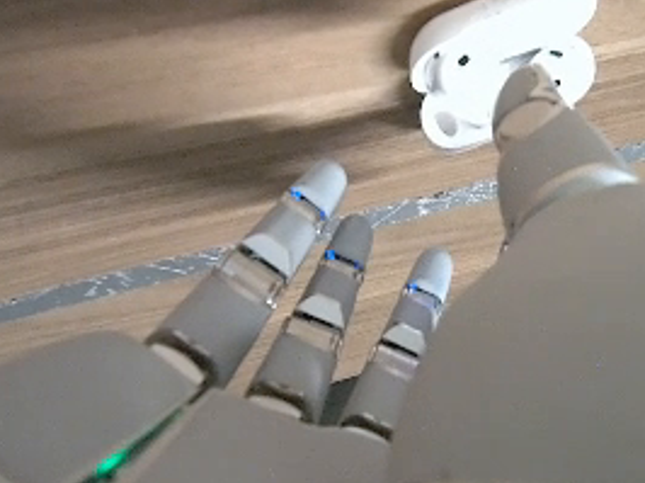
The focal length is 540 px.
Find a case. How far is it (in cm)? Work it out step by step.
Pixel: (495, 47)
Endpoints: (424, 96), (588, 23)
Apparent size = sqrt((588 - 424)^2 + (96 - 23)^2) = 180 px
Physical size ≈ 5.6 cm
Distance from the camera = focal length * physical size / apparent size = 540 * 5.6 / 180 = 16.8 cm
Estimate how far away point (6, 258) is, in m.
0.209
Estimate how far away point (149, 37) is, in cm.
14.7
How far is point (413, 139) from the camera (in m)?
0.222
